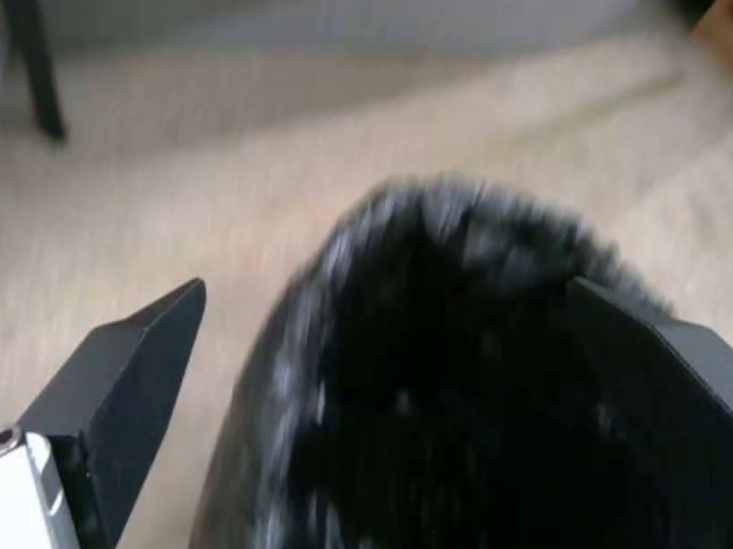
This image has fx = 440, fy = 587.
What's the distance between point 245,247 and point 327,140?
[A] 10 cm
[B] 18 cm
[C] 5 cm
B
Give me the depth of point 245,247.
[A] 49 cm
[B] 17 cm
[C] 29 cm
A
Measure how much further back point 628,181 is relative to point 200,233.
[A] 5 cm
[B] 10 cm
[C] 19 cm
[D] 37 cm
D
How much farther into the scene does point 455,139 lie than point 327,140?
[A] 6 cm
[B] 10 cm
B
What depth would a depth sensor at the camera report for point 94,277?
[A] 28 cm
[B] 41 cm
B
What's the as-the-crow-flies distance from point 94,277 to point 628,181?
[A] 89 cm
[B] 47 cm
A
